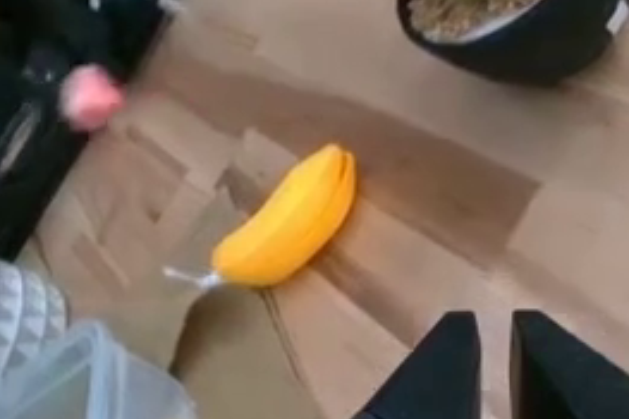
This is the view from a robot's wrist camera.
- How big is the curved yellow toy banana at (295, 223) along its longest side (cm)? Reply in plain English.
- Along its longest axis, the curved yellow toy banana at (295, 223) measures 8.6 cm.
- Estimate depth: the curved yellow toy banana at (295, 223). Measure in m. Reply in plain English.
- The camera sees the curved yellow toy banana at (295, 223) at a depth of 0.376 m.
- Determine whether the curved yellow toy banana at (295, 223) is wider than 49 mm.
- no
